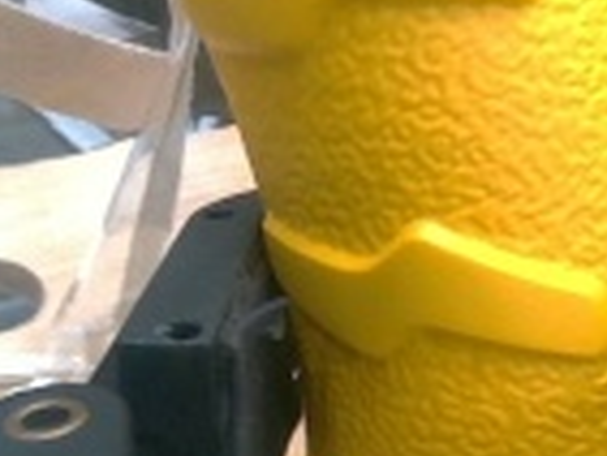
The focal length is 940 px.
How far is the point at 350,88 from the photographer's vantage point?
0.084 metres

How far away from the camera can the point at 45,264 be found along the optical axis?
425mm

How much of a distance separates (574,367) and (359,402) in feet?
0.067

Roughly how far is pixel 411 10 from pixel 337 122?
1.2 centimetres

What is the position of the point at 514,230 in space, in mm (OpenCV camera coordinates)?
(19, 0, 81)

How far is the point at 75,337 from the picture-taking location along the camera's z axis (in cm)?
38.9

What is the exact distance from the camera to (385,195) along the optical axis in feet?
0.275

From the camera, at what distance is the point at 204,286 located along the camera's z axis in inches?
3.51

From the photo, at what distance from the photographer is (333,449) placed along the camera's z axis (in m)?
0.091

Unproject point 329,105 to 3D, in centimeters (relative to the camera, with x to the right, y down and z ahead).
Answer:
(0.3, -1.1, 8.5)

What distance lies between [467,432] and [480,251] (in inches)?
0.65

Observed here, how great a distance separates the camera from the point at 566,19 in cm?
8.1

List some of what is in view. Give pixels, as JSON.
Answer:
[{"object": "ring", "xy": [480, 152]}]

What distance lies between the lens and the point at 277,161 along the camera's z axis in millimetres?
91
